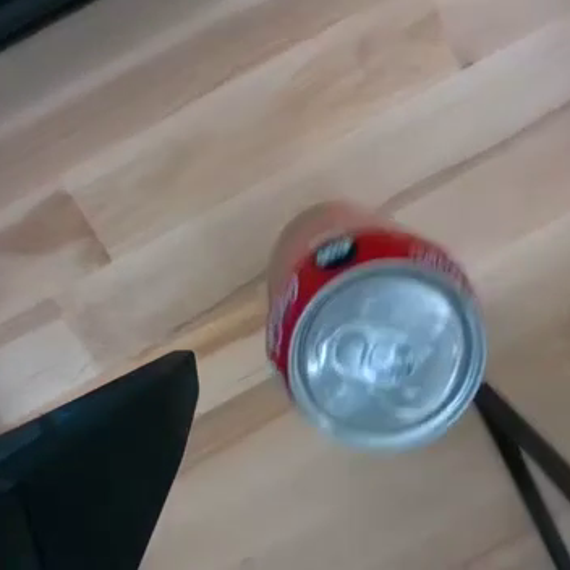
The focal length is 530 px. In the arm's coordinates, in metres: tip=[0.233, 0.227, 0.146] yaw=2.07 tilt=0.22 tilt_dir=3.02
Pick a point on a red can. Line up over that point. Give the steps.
Red can: at (376, 337)
Spot straight below the gripper: (377, 344)
Offset right in the picture ≈ -0.001 m
Offset up in the picture ≈ 0.002 m
Picture right, in the arm's axes = (cos(yaw), sin(yaw)) = (cos(2.07), sin(2.07)) = (-0.479, 0.878)
Picture up, in the arm's axes = (-sin(yaw), cos(yaw)) = (-0.878, -0.479)
Move = offset right · picture right + offset up · picture up = -0.001 · (-0.479, 0.878) + 0.002 · (-0.878, -0.479) = (-0.001, -0.002) m
Target = tip + move = (0.233, 0.227) + (-0.001, -0.002) = (0.232, 0.225) m
Distance to move = √((-0.001)² + (-0.002)²) = 0.002 m
Lined up already (within 0.02 m)? 0.002 < 0.02, so yes
